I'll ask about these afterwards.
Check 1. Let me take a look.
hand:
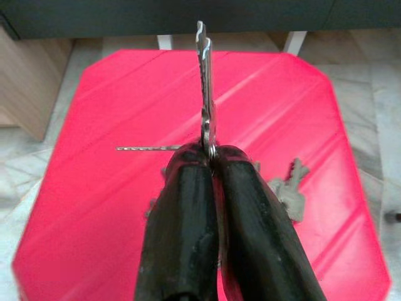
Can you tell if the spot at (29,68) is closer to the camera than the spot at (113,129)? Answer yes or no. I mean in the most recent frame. no
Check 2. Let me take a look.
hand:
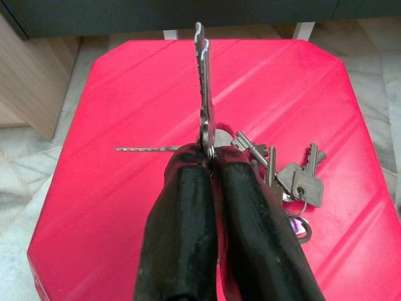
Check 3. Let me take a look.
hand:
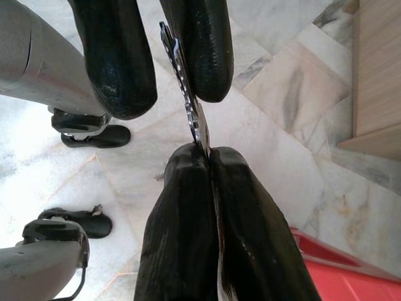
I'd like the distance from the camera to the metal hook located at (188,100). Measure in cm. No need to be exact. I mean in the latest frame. The metal hook located at (188,100) lies at roughly 8 centimeters from the camera.
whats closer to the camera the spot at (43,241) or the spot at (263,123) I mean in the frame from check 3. Weighing the spot at (43,241) against the spot at (263,123) for camera distance, the nearer is the spot at (43,241).
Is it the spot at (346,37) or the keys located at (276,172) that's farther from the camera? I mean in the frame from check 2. Checking the spot at (346,37) against the keys located at (276,172), the farther from the camera turns out to be the spot at (346,37).
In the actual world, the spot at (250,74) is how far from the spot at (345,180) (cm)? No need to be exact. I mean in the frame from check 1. The actual distance between the spot at (250,74) and the spot at (345,180) is close to 13 centimeters.
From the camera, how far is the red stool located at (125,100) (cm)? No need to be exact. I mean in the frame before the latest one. The estimated depth of the red stool located at (125,100) from the camera is 24 centimeters.
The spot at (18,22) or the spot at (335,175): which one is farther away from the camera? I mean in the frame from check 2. Between the spot at (18,22) and the spot at (335,175), the object deeper in the scene is the spot at (18,22).
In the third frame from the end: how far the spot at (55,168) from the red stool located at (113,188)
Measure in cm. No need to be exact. From the spot at (55,168) to the red stool located at (113,188) it is 6 centimeters.
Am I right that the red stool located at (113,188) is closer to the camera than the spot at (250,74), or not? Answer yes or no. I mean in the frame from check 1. yes
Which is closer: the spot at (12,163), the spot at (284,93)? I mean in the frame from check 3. Checking the spot at (12,163) against the spot at (284,93), the one with less depth is the spot at (12,163).
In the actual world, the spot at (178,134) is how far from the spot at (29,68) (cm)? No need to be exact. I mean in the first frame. Measured in 3D, the distance from the spot at (178,134) to the spot at (29,68) is 68 centimeters.
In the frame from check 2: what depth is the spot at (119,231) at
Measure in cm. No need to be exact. In camera coordinates, the spot at (119,231) has a depth of 18 centimeters.
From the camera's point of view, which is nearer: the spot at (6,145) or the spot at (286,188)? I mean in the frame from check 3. In the comparison between the spot at (6,145) and the spot at (286,188), the closer to the camera is the spot at (6,145).
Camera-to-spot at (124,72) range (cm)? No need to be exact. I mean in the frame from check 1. The camera is separated from the spot at (124,72) by 26 centimeters.
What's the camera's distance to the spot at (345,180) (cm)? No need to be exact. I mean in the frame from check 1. The camera is separated from the spot at (345,180) by 19 centimeters.
